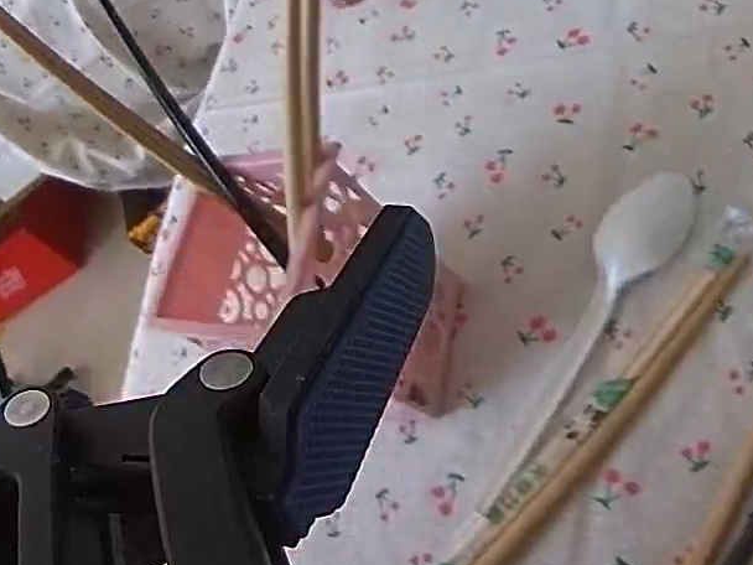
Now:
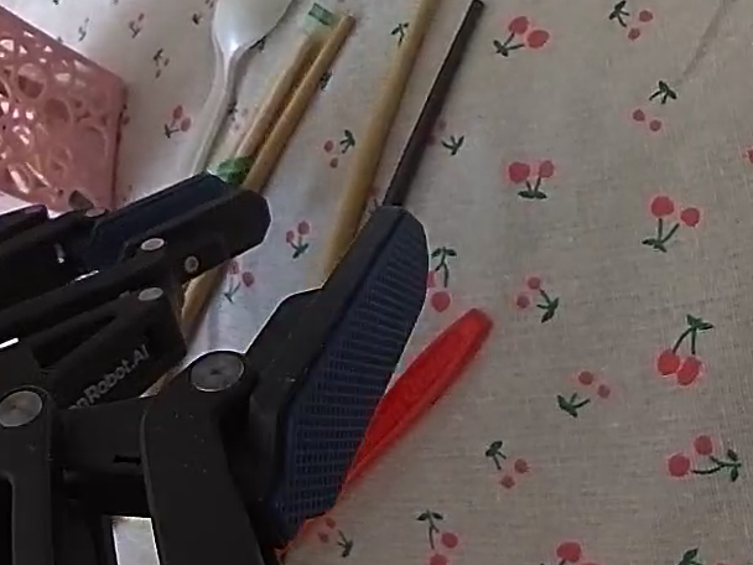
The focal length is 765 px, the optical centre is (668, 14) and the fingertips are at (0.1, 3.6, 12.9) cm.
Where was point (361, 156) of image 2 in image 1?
out of view
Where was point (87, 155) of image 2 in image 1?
[426, 347]
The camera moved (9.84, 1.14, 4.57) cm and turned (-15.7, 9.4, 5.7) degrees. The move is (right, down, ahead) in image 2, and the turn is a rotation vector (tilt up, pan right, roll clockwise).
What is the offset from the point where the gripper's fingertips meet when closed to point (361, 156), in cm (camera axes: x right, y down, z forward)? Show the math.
Match in image 1: out of view, so can't triangulate
Estimated depth ~ 21.8 cm
Right of the camera ~ -9.4 cm
Down from the camera ~ 4.3 cm
From the fingertips = (right, down, depth) - fingertips = (-9.4, 4.3, 21.8) - (0.1, 3.6, 12.9) = (-9.5, 0.7, 8.9) cm
Is that point where the fingertips would close? no
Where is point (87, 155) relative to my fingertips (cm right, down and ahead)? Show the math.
Match in image 1: (426, 347)
Lens distortion: too large to triangulate
Estimated depth ~ 23.3 cm
Right of the camera ~ -22.9 cm
Down from the camera ~ 5.5 cm
From the fingertips = (right, down, depth) - fingertips = (-22.9, 5.5, 23.3) - (0.1, 3.6, 12.9) = (-23.0, 1.9, 10.4) cm
Is that point where the fingertips would close? no
